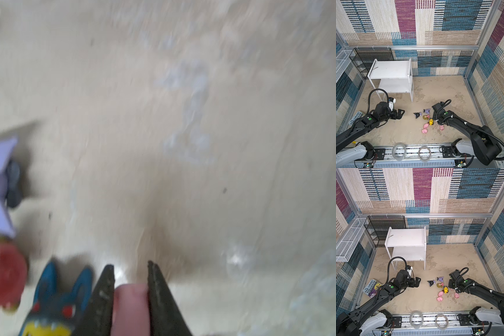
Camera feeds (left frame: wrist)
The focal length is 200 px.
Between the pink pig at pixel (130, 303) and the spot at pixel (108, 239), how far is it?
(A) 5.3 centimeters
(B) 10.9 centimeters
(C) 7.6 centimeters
(A) 5.3 centimeters
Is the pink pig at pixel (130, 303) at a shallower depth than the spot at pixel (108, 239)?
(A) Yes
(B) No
(A) Yes
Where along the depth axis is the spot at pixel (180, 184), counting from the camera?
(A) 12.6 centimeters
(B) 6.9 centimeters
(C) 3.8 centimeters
(A) 12.6 centimeters
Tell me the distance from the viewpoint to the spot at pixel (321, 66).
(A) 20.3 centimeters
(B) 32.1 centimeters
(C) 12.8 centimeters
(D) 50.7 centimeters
(C) 12.8 centimeters
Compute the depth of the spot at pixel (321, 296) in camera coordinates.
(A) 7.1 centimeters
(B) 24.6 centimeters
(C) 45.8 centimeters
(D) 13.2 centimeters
(D) 13.2 centimeters
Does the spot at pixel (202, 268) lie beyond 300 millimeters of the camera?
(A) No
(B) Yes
(A) No
